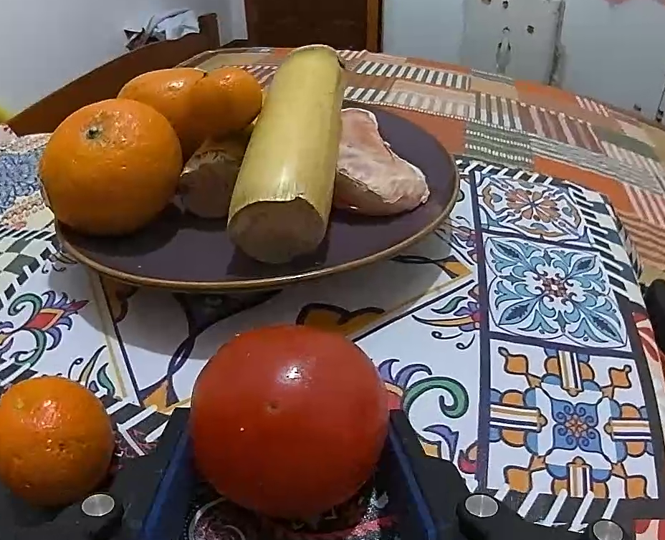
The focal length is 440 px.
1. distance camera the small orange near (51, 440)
Approximately 0.086 m
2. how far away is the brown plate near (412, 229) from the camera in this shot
Approximately 0.164 m
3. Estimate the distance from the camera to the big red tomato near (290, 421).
Approximately 0.087 m
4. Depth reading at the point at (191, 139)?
Approximately 0.183 m
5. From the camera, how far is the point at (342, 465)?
Approximately 0.089 m
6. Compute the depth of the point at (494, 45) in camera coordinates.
Approximately 1.445 m
